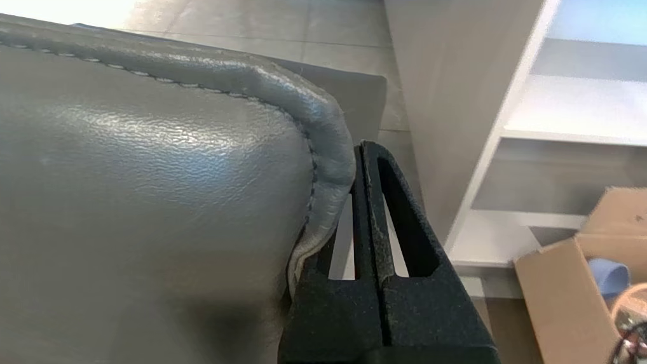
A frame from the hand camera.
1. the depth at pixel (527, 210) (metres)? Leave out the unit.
1.020
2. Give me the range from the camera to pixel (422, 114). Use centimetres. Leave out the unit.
120.6
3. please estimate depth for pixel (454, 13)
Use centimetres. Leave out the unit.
95.1
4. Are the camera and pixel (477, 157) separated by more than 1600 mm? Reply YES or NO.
NO.
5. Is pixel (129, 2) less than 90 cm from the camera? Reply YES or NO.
NO.
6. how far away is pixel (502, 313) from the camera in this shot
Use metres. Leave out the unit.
0.955
